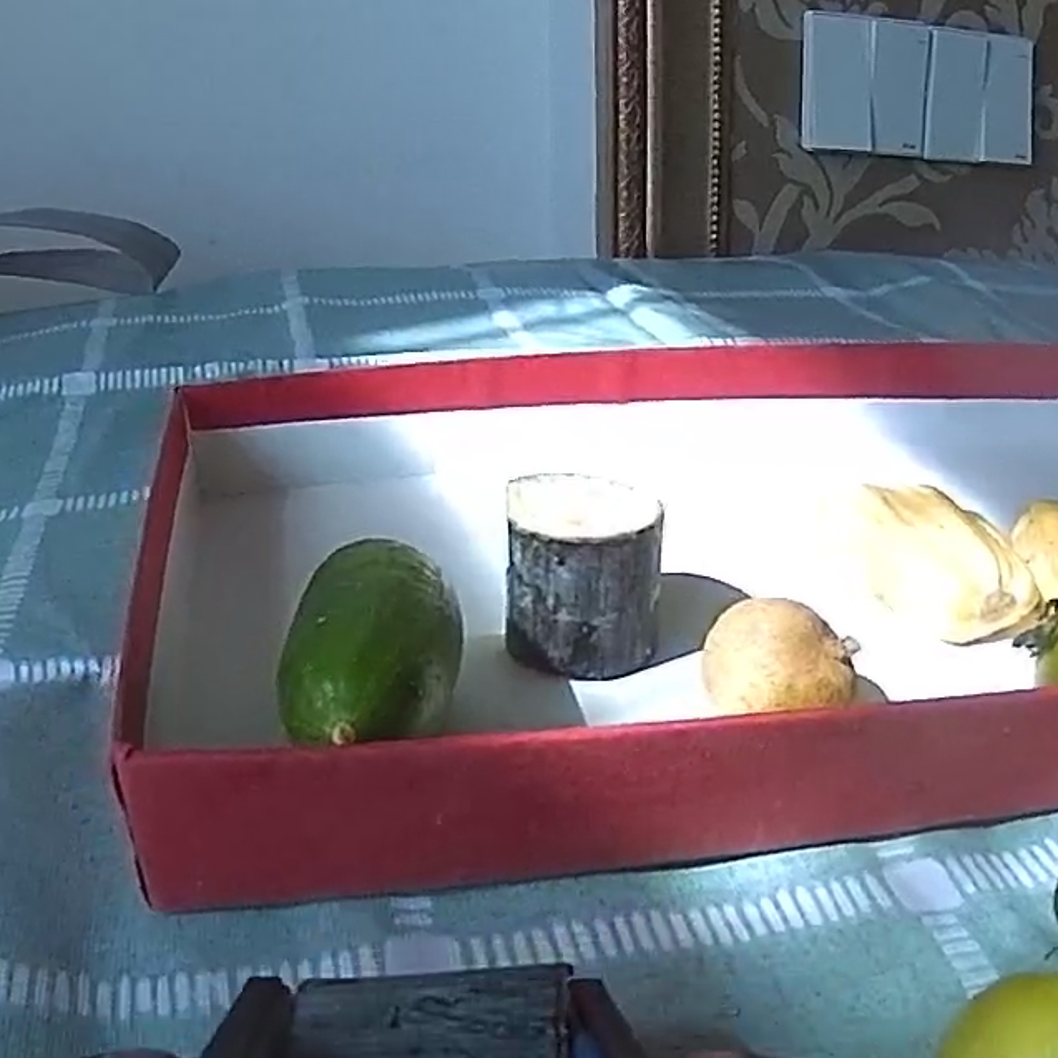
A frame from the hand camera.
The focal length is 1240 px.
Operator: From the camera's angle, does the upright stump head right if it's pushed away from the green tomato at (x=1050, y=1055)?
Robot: no
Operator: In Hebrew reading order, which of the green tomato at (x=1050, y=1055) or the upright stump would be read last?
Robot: the upright stump
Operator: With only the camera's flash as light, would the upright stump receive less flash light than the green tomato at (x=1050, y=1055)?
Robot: yes
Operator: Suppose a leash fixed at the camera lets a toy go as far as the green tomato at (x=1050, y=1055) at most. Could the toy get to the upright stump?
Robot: no
